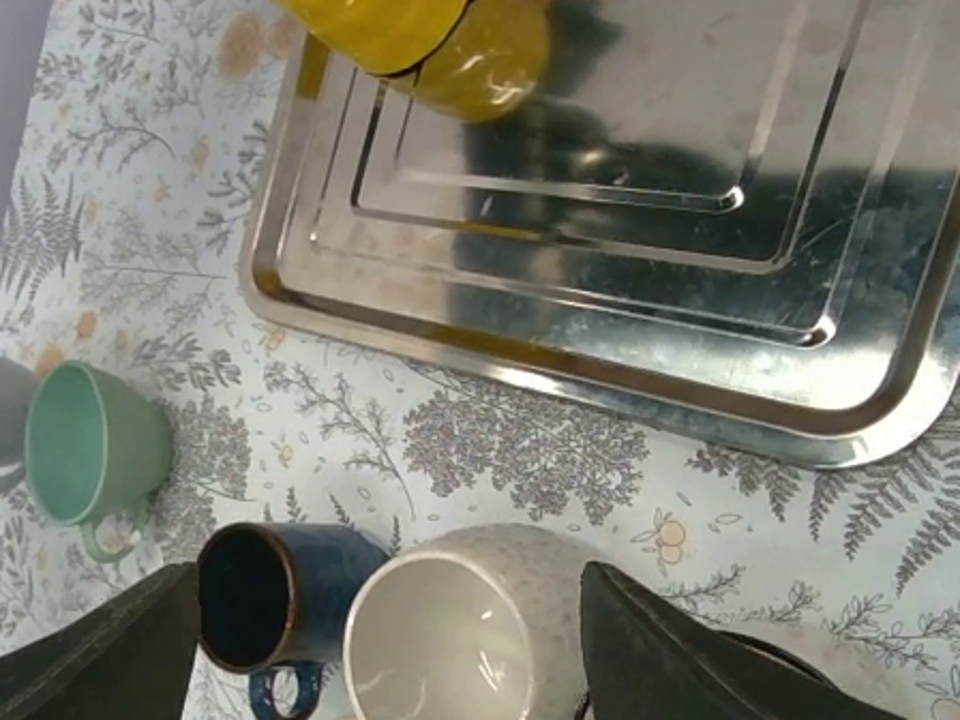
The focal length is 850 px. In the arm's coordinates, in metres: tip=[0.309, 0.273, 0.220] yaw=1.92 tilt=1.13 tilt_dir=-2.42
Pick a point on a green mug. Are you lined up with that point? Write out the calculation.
Green mug: at (78, 461)
Spot straight below the gripper: (736, 579)
Offset right in the picture ≈ -0.371 m
Offset up in the picture ≈ 0.071 m
Picture right, in the arm's axes = (cos(yaw), sin(yaw)) = (cos(1.92), sin(1.92)) = (-0.342, 0.940)
Picture up, in the arm's axes = (-sin(yaw), cos(yaw)) = (-0.940, -0.342)
Move = offset right * picture right + offset up * picture up = -0.371 * (-0.342, 0.940) + 0.071 * (-0.940, -0.342) = (0.060, -0.373) m
New position = tip + move = (0.309, 0.273) + (0.060, -0.373) = (0.369, -0.100) m
Distance to move = sqrt(0.060^2 + (-0.373)^2) = 0.378 m
Lined up (within 0.02 m)? 0.378 >= 0.02, so no
